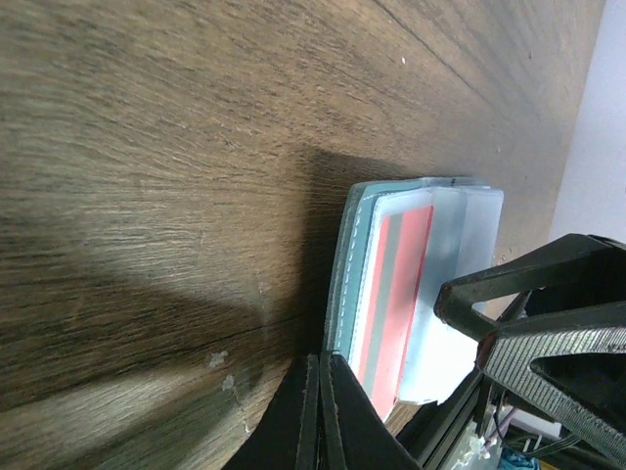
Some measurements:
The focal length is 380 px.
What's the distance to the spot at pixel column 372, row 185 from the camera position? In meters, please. It's about 0.095 meters away.
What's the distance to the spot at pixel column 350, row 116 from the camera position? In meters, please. It's about 0.104 meters away.
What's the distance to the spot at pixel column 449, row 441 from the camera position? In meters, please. It's about 0.310 meters away.
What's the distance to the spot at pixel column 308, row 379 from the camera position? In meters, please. It's about 0.076 meters away.
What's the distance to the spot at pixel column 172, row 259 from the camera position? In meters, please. It's about 0.069 meters away.
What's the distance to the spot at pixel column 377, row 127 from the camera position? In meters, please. It's about 0.116 meters away.
